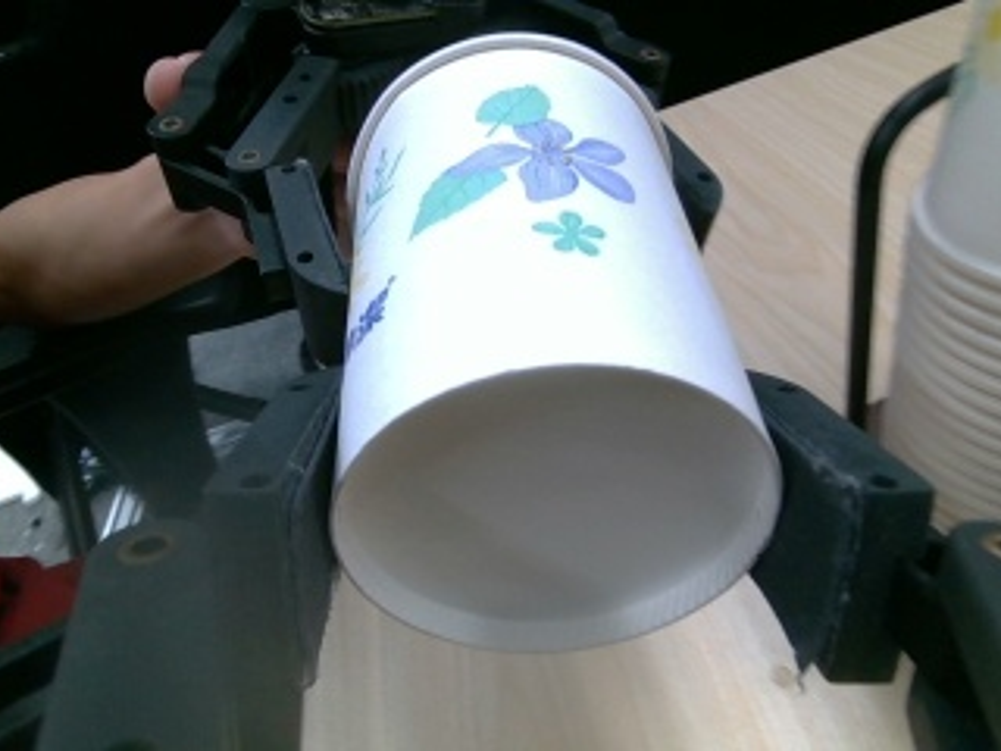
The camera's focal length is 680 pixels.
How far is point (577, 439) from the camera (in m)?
0.064
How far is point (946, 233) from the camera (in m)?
0.142
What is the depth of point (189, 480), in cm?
50.4
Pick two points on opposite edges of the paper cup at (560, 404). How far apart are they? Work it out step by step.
Physical span ≈ 8.6 cm
Endpoints: (549, 648), (577, 45)
Apparent span = √((577 − 549)² + (648 − 45)²) = 604 px
